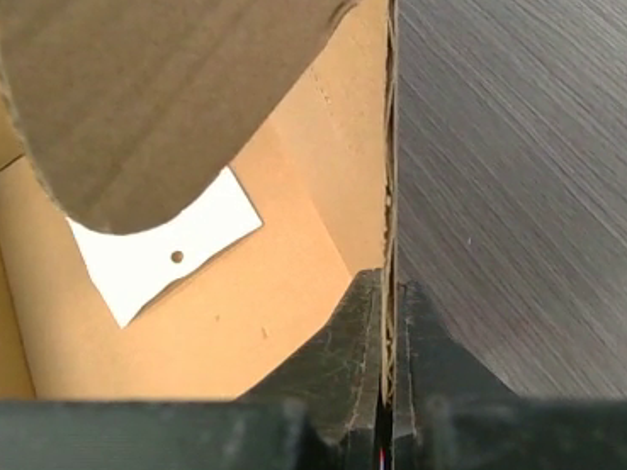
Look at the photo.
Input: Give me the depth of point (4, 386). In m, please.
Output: 0.351 meters
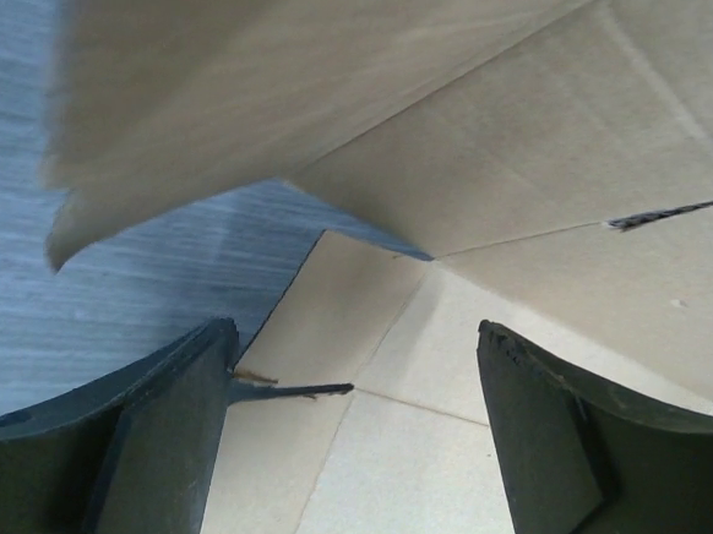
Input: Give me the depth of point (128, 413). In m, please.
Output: 0.081 meters
